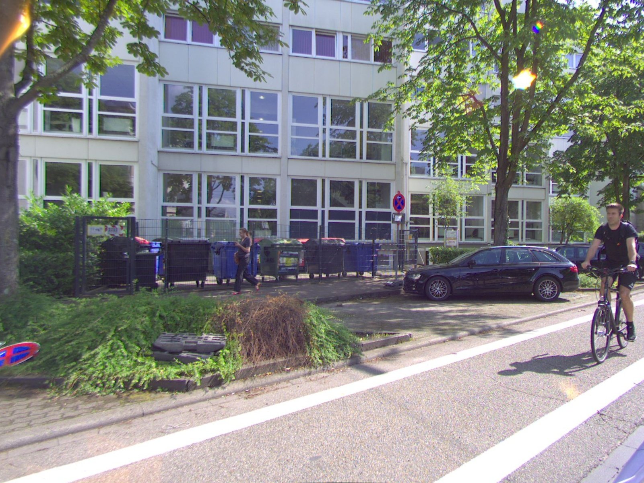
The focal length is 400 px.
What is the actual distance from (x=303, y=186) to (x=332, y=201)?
6.12ft

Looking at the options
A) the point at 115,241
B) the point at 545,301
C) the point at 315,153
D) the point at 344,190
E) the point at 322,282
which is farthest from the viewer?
the point at 344,190

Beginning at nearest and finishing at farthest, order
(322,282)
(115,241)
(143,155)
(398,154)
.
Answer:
(115,241), (322,282), (143,155), (398,154)

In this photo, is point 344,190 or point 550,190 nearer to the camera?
point 344,190

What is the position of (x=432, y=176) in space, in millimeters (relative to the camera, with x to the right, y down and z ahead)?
(6593, -3754, 23507)

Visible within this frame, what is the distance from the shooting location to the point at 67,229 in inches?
409

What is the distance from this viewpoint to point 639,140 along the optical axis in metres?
17.7

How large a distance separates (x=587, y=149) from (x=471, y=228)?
784cm

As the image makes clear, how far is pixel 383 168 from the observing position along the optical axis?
1889 cm

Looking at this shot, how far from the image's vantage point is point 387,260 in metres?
19.3

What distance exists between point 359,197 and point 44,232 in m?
12.3

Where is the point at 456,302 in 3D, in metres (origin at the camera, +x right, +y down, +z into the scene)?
(3.37, 1.47, 9.83)

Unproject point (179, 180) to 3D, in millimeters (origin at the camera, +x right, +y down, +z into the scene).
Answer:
(-7223, -3018, 20716)

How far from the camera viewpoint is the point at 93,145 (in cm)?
1533

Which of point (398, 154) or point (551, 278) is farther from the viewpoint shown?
point (398, 154)

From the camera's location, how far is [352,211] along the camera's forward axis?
18761 millimetres

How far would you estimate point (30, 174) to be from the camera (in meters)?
15.1

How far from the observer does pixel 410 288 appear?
1087cm

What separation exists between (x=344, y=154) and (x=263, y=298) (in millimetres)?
12084

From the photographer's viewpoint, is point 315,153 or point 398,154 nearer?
point 398,154

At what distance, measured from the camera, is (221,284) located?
1240 centimetres

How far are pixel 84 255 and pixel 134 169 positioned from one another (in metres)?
6.07

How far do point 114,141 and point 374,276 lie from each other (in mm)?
10974
